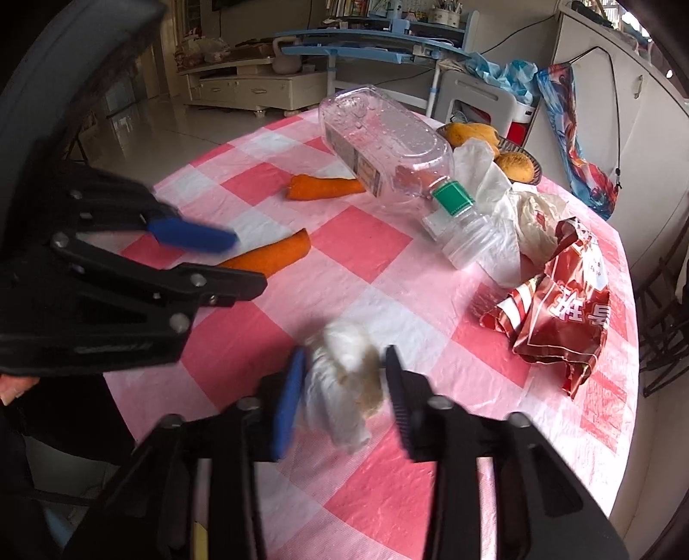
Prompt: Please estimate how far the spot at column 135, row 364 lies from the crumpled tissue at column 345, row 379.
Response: around 0.081 m

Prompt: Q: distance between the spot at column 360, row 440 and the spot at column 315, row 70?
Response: around 1.694 m

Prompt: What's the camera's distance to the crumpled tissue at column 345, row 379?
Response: around 0.108 m

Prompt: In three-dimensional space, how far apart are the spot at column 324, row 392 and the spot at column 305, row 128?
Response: around 0.305 m

